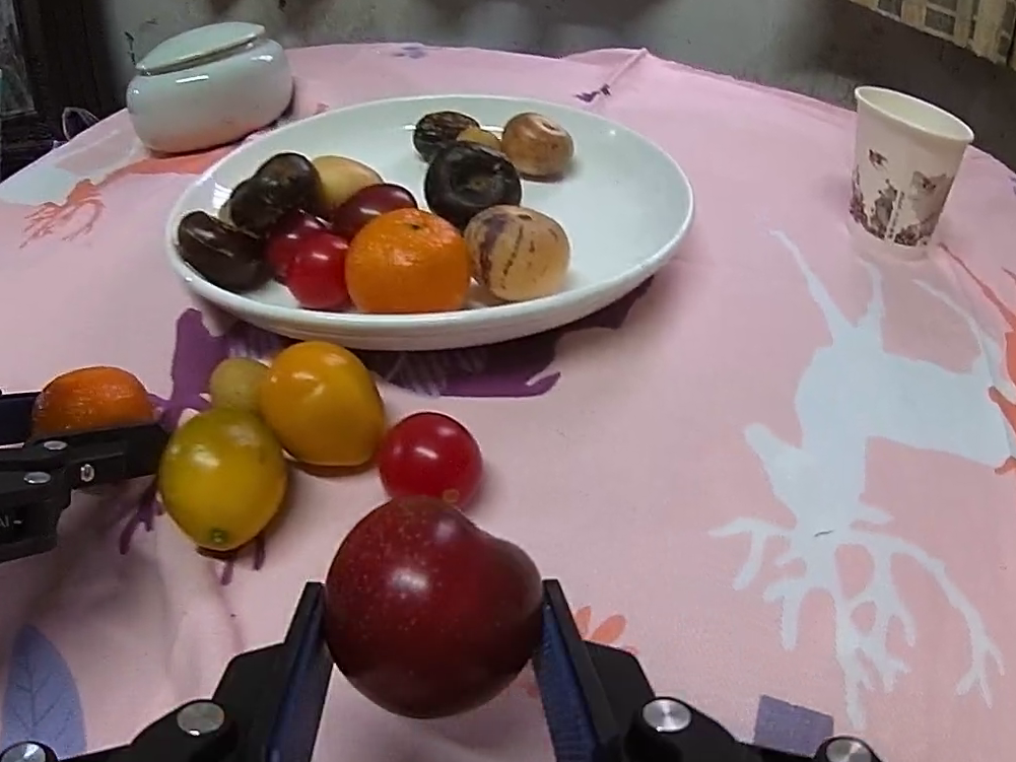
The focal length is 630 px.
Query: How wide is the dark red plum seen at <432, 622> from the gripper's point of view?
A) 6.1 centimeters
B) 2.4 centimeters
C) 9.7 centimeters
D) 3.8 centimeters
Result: D)
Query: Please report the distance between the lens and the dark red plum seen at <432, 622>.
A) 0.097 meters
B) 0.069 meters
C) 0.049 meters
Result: A)
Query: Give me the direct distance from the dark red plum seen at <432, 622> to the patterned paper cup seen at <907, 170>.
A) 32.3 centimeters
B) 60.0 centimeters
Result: A)
